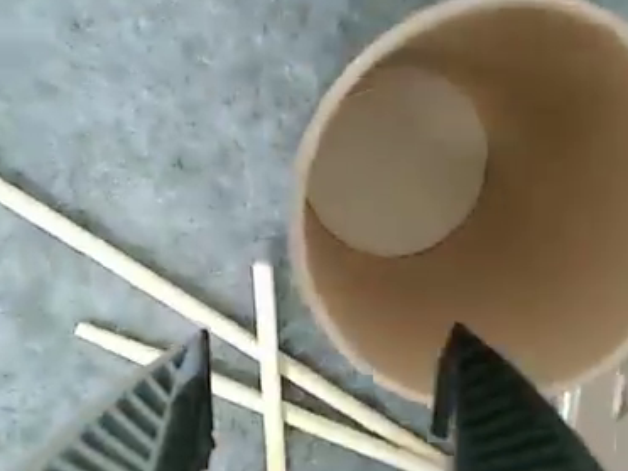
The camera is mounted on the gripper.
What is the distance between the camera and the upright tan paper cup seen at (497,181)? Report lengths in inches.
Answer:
Around 8 inches.
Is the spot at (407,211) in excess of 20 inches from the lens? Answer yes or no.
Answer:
no
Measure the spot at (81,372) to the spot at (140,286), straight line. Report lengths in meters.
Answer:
It's about 0.03 meters.
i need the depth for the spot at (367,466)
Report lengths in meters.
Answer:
0.22 meters or so.
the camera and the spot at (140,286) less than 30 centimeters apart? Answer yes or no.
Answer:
yes
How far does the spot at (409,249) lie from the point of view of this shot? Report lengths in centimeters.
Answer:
About 21 centimeters.
